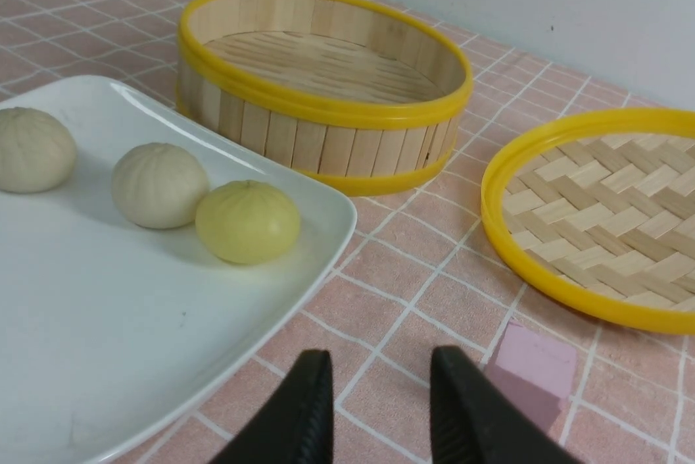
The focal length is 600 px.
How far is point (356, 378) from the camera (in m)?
0.288
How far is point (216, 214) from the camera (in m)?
0.315
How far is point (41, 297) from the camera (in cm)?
29.2
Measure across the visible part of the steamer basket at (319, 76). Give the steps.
Actual size: about 22.0 cm
Opposite edges: (182, 15), (454, 140)
Size in pixels = sqrt((454 - 182)^2 + (140 - 15)^2) = 299 px
